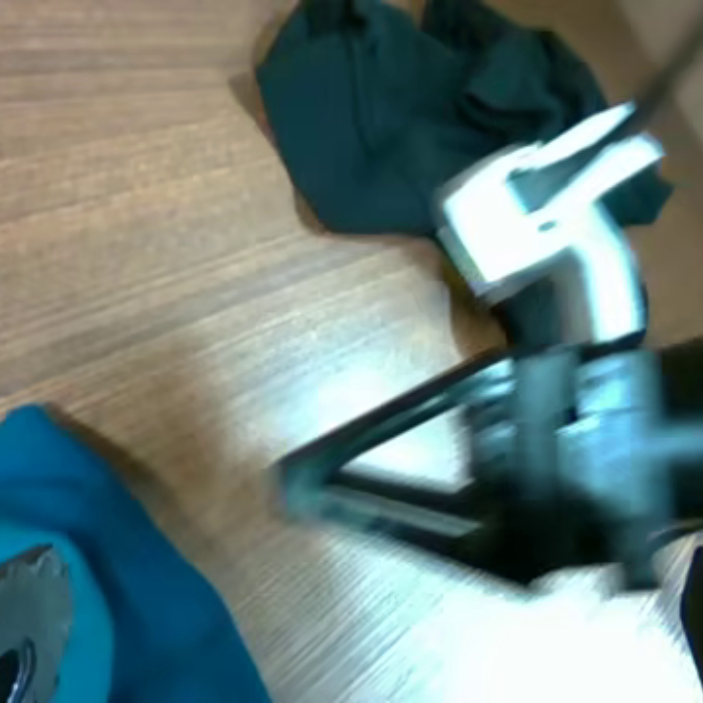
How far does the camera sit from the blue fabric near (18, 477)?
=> 8.2 in.
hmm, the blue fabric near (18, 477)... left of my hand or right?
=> Left.
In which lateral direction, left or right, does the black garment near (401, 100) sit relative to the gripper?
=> Right.
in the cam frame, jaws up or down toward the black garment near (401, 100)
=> Up.
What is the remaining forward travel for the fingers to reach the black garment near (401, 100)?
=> 12.9 in.
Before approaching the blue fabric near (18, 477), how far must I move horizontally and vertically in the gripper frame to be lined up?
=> Left: 4.7 in and down: 2.2 in.
